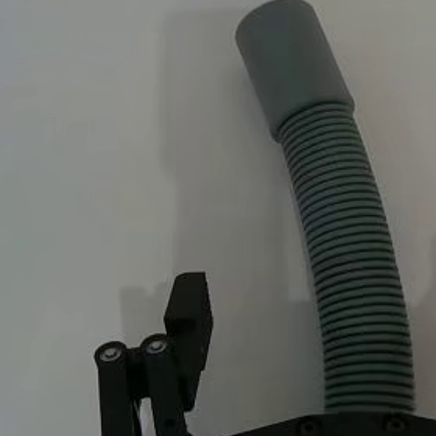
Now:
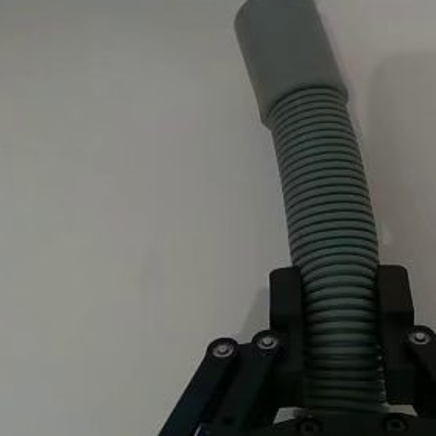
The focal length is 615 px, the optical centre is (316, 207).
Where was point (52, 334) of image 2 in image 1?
out of view
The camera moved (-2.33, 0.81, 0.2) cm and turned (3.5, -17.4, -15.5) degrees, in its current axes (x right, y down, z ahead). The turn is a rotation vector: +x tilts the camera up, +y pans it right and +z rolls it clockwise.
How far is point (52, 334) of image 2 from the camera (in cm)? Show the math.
Same point in image 1: out of view, so can't triangulate
Depth: about 17.9 cm
